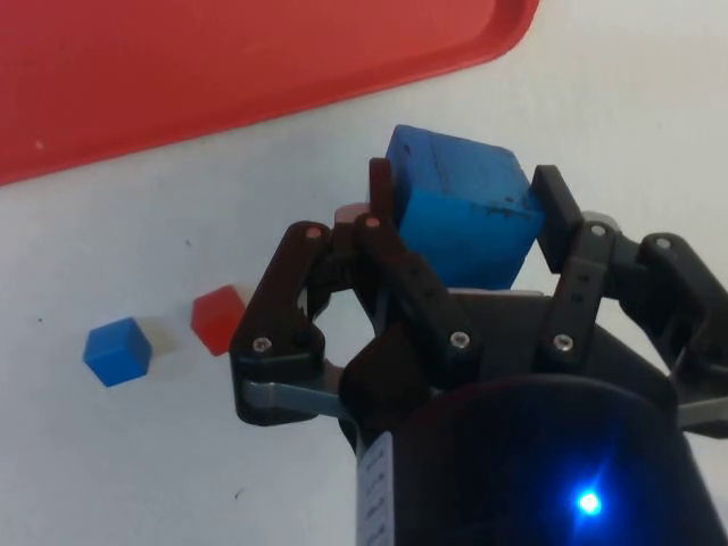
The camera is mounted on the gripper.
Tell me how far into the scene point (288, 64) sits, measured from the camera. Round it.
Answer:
37 centimetres
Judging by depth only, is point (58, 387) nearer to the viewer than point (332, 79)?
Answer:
No
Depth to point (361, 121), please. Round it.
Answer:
40 centimetres
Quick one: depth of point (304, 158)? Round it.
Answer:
41 centimetres
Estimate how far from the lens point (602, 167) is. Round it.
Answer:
44 centimetres
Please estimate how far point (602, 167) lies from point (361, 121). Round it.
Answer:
16 centimetres
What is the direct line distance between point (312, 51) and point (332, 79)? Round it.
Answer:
2 centimetres
